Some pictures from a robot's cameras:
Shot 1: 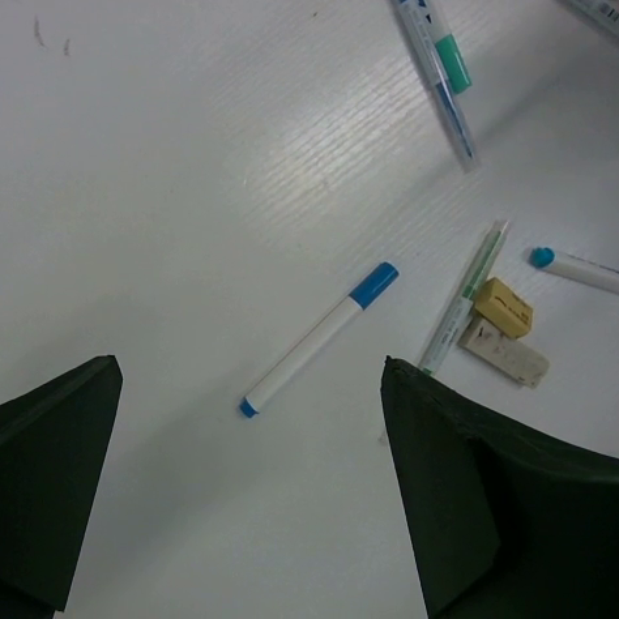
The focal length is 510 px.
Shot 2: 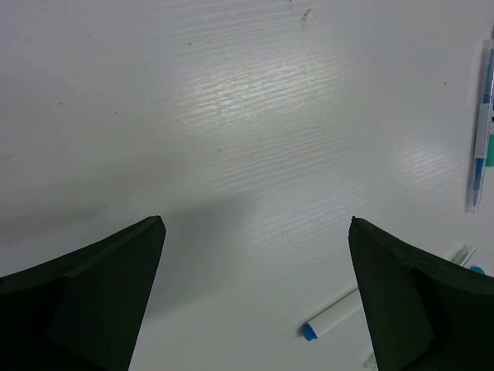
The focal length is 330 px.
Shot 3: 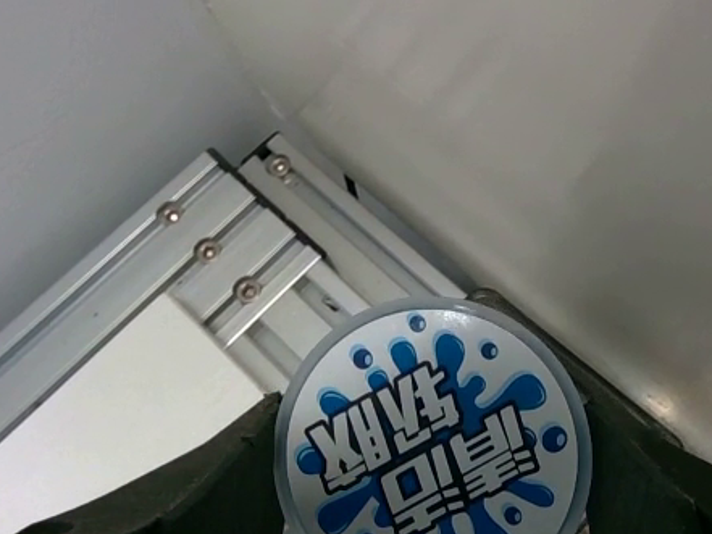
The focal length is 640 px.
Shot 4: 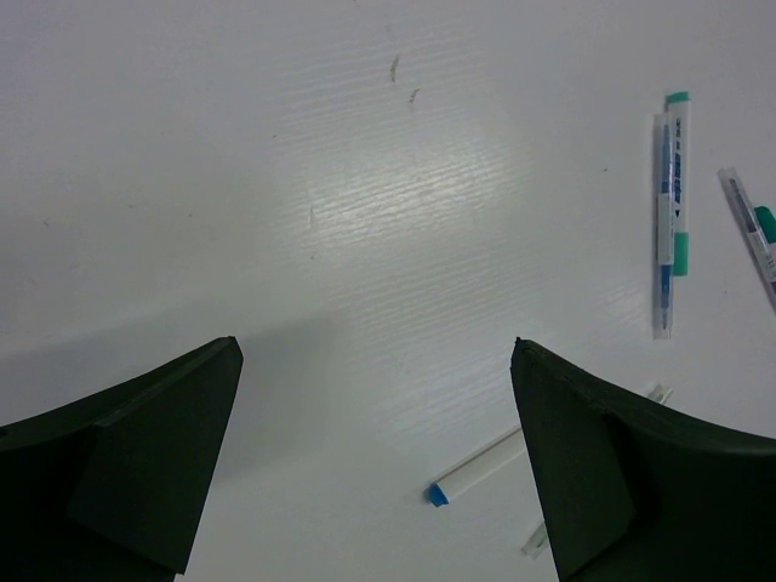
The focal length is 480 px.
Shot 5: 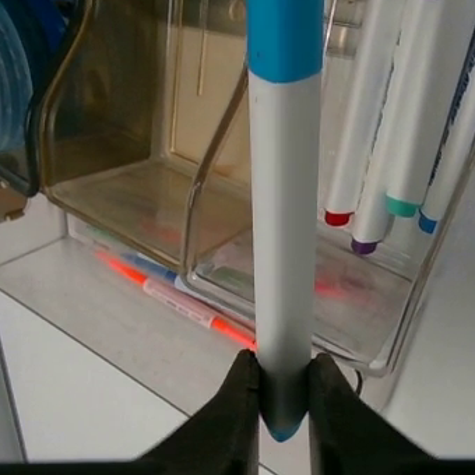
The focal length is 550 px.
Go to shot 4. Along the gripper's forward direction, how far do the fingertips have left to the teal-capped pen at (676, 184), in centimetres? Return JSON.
{"result_cm": 17.7}
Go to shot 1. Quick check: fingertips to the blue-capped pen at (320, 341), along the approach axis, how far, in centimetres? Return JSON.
{"result_cm": 9.7}
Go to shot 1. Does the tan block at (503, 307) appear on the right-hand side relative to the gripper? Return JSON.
{"result": true}
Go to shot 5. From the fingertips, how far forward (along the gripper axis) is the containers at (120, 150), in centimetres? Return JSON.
{"result_cm": 12.8}
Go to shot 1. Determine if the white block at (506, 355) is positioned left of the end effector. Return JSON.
{"result": false}
